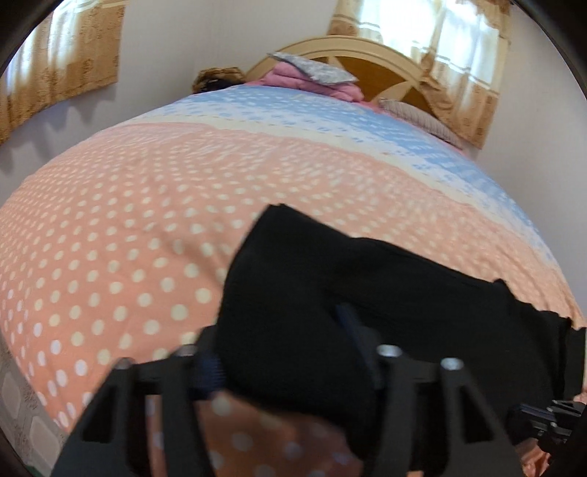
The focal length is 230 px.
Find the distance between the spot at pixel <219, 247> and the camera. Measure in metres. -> About 0.146 metres
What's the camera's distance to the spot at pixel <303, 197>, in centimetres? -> About 21.8 centimetres
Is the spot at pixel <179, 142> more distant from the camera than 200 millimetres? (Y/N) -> Y
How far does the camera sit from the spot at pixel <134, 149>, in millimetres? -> About 242 millimetres
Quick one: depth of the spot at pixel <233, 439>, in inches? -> About 3.0 inches
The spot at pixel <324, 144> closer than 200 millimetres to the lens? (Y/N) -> N
